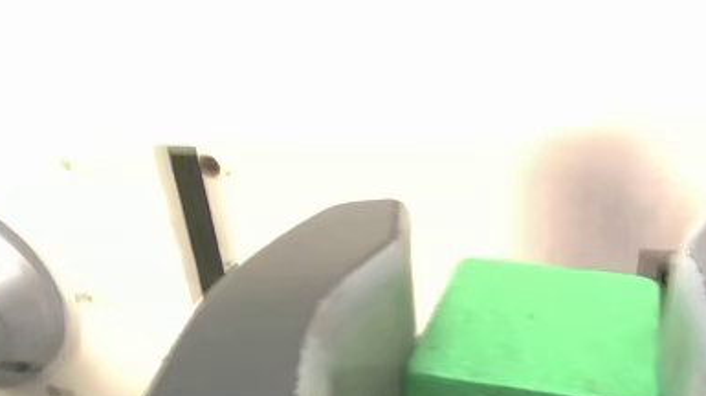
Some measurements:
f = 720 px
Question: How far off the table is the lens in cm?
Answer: The camera is at 24.7 cm.

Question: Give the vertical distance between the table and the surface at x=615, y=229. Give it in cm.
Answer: Its height is 0.0 cm.

